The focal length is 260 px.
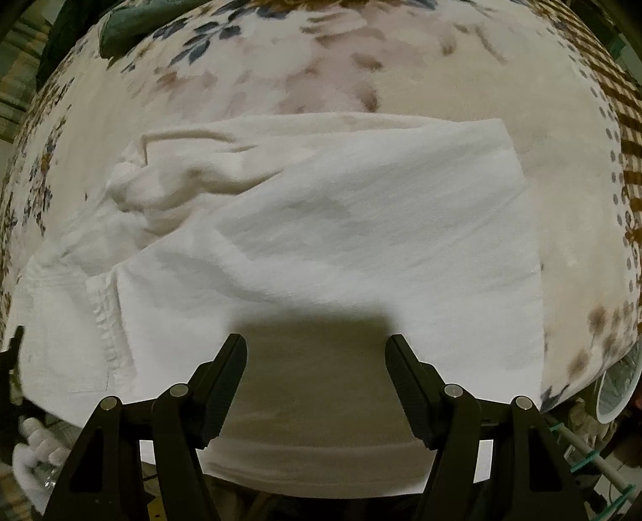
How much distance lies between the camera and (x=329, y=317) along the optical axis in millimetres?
130

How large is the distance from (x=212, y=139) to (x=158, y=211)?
63 millimetres

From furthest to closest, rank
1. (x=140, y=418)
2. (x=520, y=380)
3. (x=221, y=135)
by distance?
(x=221, y=135) → (x=520, y=380) → (x=140, y=418)

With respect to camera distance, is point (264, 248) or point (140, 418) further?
point (264, 248)

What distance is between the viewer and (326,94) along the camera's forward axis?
0.13 m

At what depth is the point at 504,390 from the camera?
111mm

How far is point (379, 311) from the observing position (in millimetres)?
127

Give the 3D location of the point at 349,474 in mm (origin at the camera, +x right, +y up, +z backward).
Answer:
(19, -134, -121)

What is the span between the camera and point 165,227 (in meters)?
0.16

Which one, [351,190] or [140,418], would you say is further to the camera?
[351,190]

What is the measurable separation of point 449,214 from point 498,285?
49mm

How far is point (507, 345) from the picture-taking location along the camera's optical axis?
0.12 m

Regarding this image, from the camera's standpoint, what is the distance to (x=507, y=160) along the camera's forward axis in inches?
4.52

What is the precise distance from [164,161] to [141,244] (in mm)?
66

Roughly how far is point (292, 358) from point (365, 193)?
0.311 feet

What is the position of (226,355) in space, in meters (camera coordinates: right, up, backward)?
(-0.039, -0.039, -0.097)

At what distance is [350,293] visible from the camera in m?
0.13

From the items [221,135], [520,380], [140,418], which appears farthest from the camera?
[221,135]

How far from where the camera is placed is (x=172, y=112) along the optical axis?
0.511 feet

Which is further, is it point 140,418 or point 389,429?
point 389,429

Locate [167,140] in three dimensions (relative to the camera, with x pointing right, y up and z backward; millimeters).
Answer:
(-114, 92, -156)

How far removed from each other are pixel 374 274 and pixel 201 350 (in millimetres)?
116

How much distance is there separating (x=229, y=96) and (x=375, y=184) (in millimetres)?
122
